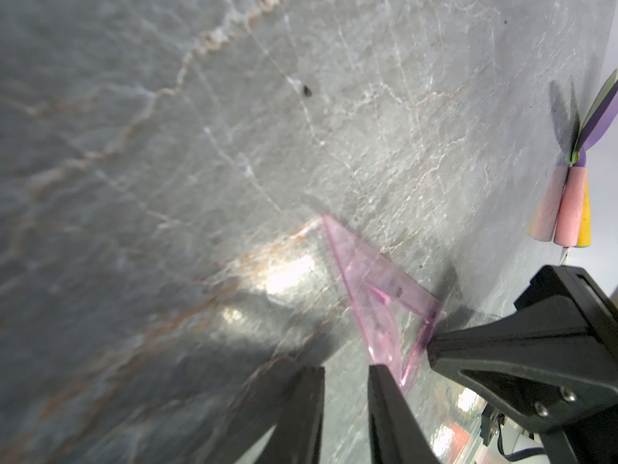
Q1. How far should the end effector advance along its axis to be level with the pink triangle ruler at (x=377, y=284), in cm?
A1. I'd say 2.8 centimeters.

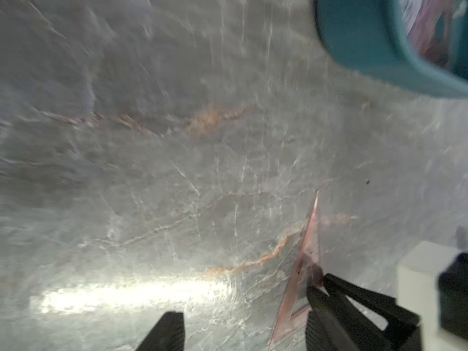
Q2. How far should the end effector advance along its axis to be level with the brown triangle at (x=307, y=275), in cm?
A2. I'd say 11.0 centimeters.

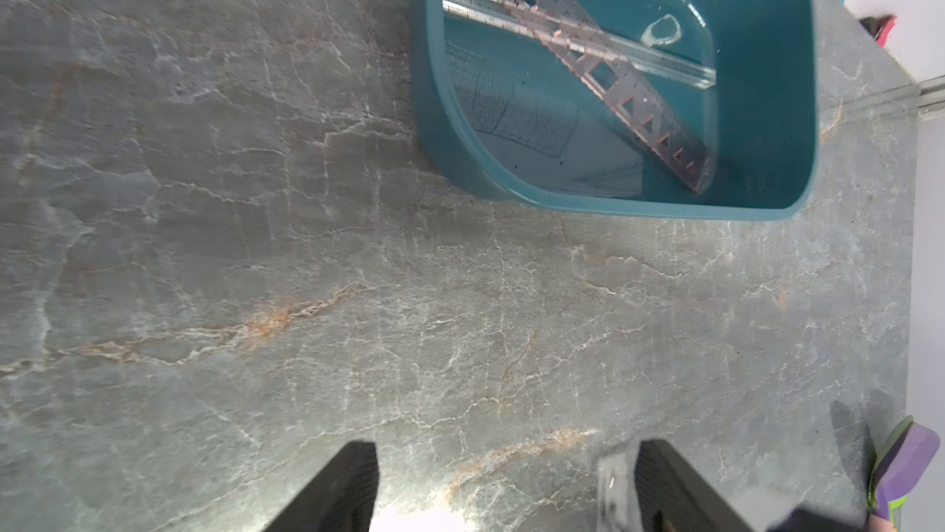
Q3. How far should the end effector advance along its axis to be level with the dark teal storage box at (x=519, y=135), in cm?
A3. I'd say 14.5 centimeters.

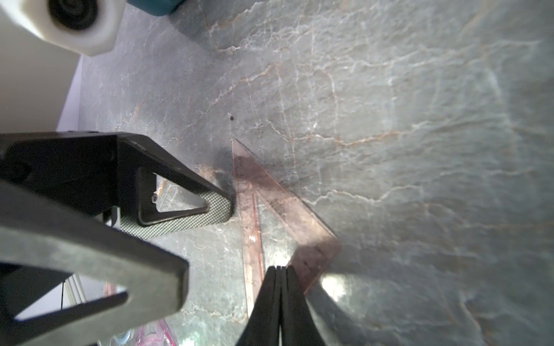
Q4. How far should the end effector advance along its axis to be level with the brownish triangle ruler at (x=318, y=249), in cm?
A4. I'd say 0.5 centimeters.

